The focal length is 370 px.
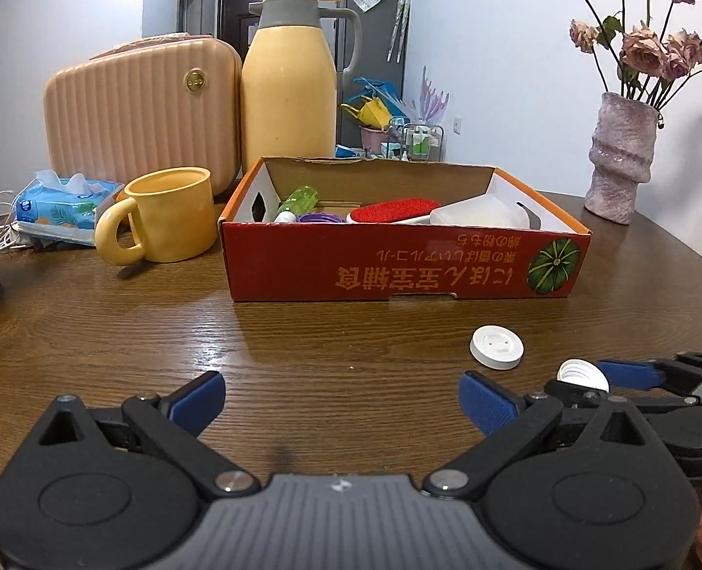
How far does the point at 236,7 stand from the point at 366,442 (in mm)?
4910

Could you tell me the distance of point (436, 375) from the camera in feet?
0.774

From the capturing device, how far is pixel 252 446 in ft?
0.596

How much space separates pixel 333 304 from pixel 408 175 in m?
0.255

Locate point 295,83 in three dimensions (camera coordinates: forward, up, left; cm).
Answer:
(42.3, 26.2, 7.1)

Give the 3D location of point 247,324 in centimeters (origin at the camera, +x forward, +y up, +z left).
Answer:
(27.1, -3.0, 7.8)

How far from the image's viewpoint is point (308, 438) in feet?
0.624

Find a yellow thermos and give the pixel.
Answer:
(288,89)

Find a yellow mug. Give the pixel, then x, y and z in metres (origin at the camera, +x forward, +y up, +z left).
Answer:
[168, 222], at (0.320, 0.061, 0.176)

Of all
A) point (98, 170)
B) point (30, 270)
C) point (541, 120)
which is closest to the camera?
point (30, 270)

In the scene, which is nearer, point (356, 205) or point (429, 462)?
point (429, 462)

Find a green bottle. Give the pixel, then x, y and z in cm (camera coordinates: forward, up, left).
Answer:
(298,201), at (41.3, 9.7, 6.0)

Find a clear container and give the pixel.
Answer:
(482, 212)

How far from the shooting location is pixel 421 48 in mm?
2192

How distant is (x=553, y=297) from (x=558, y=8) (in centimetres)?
116.9

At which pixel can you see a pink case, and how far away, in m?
[143, 114], 0.395 m

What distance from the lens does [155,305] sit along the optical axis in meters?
0.283

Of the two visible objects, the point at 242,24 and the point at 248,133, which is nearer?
the point at 248,133

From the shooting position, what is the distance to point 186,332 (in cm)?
25.9

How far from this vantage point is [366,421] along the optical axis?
0.664 feet

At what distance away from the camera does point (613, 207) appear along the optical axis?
551mm

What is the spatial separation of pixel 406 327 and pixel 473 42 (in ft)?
5.900

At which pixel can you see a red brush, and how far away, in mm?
(394, 210), 398 mm
